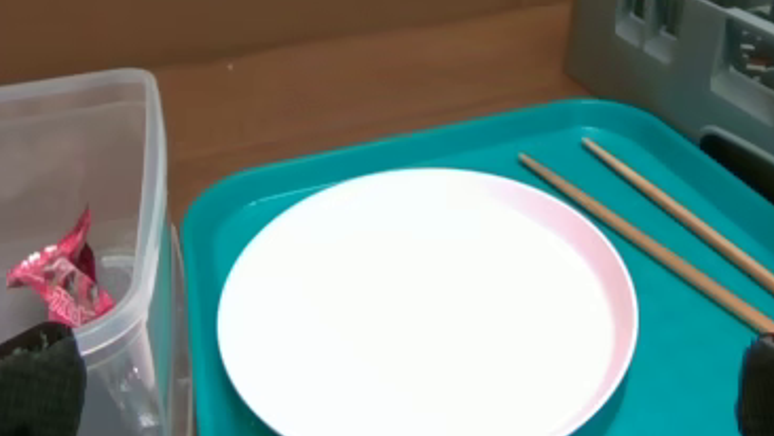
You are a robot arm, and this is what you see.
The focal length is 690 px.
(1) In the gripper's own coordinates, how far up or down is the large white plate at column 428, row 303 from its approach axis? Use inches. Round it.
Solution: Shift 6 in down.
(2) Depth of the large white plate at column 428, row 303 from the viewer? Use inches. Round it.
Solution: About 13 in from the camera.
